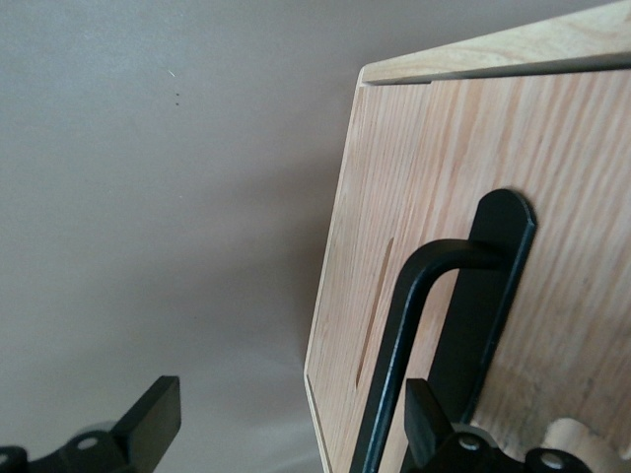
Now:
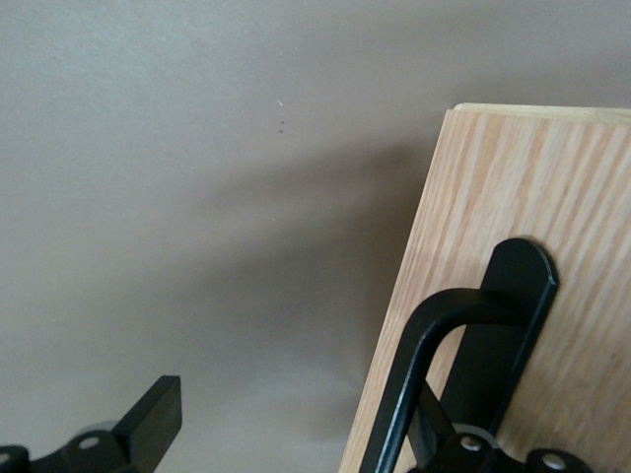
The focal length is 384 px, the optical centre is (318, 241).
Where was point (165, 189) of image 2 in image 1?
[59, 168]
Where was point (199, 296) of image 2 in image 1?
[111, 278]
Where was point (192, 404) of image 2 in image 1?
[118, 392]
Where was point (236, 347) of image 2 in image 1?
[157, 331]
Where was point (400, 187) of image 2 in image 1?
[312, 159]
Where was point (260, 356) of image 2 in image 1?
[184, 339]
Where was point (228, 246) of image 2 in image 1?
[135, 226]
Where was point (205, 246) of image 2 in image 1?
[111, 227]
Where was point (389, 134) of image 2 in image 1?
[294, 103]
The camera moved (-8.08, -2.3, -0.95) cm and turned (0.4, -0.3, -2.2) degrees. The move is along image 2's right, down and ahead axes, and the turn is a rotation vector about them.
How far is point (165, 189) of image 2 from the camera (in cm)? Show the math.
Same point in image 1: (59, 168)
Lens distortion: small
Corrected for the turn = (59, 168) rotated by (-0.4, 0.3, 2.2) degrees = (65, 161)
Parallax in x = 65 − 165 = -100 px
Pixels from centre = 65 − 318 = -253 px
Depth = (focal length × move right − pixels from centre × move ahead) ÷ parallax = (384 × (-8.08) − (-253) × (-0.95)) ÷ (-100) = (-3102.72 − 240.35) ÷ (-100) = -3343.07 ÷ (-100) = 33.4 cm
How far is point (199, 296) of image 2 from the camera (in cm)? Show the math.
Same point in image 1: (111, 278)
Lens distortion: small
Corrected for the turn = (111, 278) rotated by (-0.4, 0.3, 2.2) degrees = (112, 273)
Parallax in x = 112 − 199 = -87 px
Pixels from centre = 112 − 318 = -206 px
Depth = (focal length × move right − pixels from centre × move ahead) ÷ parallax = (384 × (-8.08) − (-206) × (-0.95)) ÷ (-87) = (-3102.72 − 195.7) ÷ (-87) = -3298.42 ÷ (-87) = 37.9 cm
